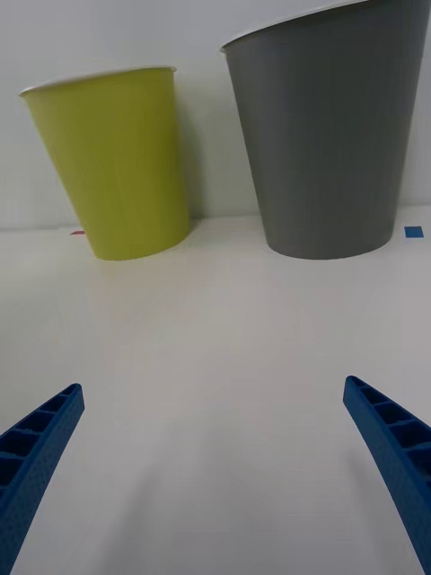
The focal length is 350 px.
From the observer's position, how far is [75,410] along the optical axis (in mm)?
142

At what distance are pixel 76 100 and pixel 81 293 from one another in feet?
0.73

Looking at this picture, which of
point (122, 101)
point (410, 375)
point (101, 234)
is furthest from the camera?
point (101, 234)

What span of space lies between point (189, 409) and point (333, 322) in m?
0.14

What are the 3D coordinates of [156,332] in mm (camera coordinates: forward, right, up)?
(326, -53, -41)

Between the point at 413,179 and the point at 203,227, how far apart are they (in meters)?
0.32

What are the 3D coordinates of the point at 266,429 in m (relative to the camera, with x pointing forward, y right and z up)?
(0.212, 0.031, -0.085)

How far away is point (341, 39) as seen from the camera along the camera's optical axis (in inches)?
11.33

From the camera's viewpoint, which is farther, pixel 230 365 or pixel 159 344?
pixel 159 344

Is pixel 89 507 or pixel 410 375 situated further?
pixel 410 375

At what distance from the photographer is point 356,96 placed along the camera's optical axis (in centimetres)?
31.2

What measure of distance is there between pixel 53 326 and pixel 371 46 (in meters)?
0.39

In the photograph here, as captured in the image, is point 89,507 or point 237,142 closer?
point 89,507

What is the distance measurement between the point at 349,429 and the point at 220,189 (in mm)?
471

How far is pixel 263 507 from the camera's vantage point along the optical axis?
0.17 m

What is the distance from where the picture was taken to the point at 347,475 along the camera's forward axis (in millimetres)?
178

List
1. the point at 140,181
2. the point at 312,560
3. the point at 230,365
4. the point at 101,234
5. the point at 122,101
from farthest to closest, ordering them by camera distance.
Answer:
the point at 101,234
the point at 140,181
the point at 122,101
the point at 230,365
the point at 312,560

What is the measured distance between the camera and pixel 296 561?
0.15 m

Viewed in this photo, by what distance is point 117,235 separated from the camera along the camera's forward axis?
49.2 centimetres

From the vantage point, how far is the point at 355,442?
0.19 m

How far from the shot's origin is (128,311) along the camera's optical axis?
1.215 ft

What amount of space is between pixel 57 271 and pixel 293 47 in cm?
40.8

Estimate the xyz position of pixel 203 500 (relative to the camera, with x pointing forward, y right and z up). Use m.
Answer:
(0.179, -0.006, -0.109)
